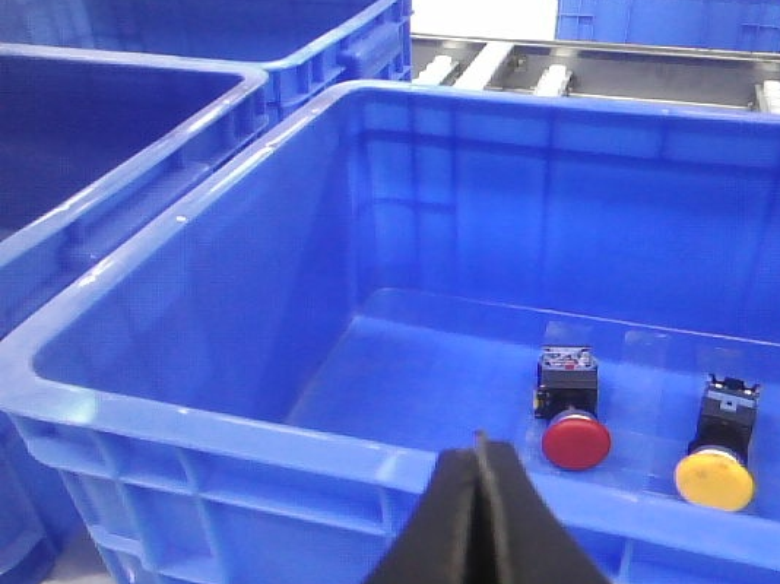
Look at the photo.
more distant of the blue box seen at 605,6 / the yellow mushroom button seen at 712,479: The blue box.
